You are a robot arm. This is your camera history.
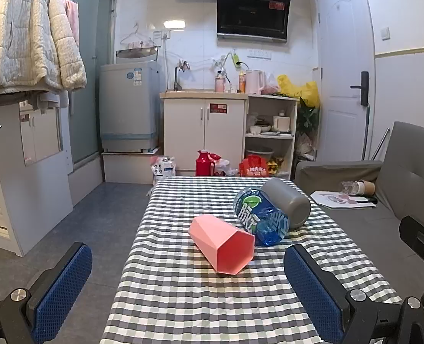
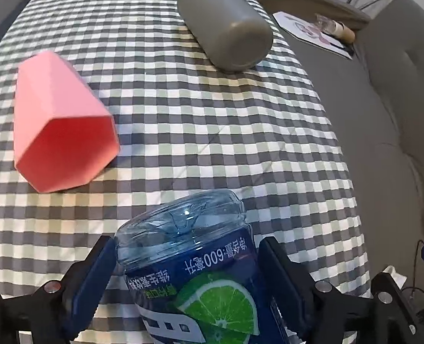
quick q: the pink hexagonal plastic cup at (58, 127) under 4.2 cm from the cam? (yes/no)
no

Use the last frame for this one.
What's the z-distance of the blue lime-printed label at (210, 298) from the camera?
8.3 cm

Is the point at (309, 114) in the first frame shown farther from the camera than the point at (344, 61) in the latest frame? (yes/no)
yes

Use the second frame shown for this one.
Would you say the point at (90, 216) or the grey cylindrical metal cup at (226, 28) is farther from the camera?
the grey cylindrical metal cup at (226, 28)

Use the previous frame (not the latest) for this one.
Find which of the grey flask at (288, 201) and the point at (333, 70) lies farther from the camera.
the point at (333, 70)

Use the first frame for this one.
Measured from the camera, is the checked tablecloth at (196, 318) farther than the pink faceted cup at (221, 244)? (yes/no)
no

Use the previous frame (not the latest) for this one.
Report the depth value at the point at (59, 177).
130.8 cm

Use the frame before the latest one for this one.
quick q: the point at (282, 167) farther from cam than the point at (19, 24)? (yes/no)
yes

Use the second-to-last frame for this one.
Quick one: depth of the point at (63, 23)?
83.4 cm

